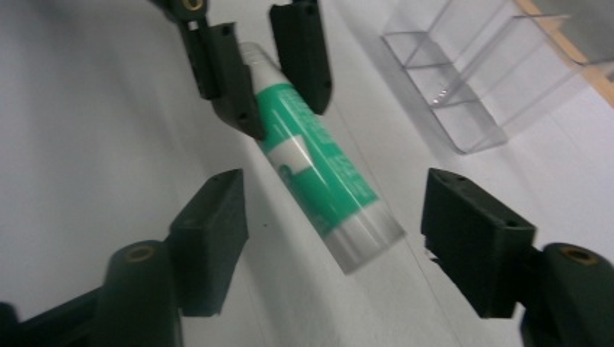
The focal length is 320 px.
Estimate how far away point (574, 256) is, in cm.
6.3
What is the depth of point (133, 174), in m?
0.156
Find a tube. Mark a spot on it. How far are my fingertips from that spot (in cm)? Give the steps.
Where the fingertips would meet: at (331, 191), depth ≈ 11.2 cm
Tube: at (356, 227), depth ≈ 9.8 cm
Ahead = object depth − fingertip depth = 9.8 − 11.2 = -1.4 cm
Right of the fingertips ≈ 0.7 cm
Down from the fingertips ≈ 1.0 cm
Total distance = √(ahead² + right² + down²) = √((-1.4)² + 0.7² + 1.0²) = 1.9 cm
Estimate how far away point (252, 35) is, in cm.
22.6
